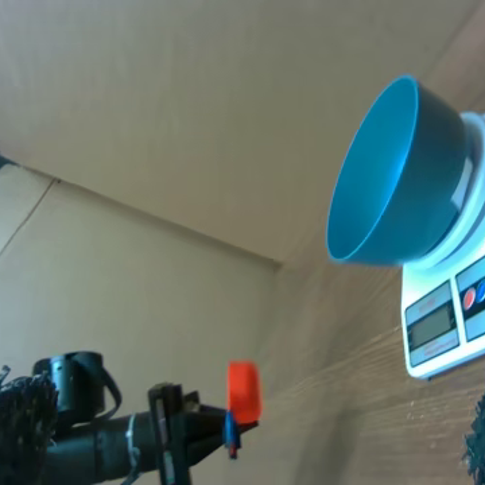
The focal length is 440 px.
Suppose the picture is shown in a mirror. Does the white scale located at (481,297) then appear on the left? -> Yes.
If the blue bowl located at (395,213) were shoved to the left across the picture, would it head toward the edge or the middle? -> The middle.
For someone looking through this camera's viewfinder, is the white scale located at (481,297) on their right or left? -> Right.
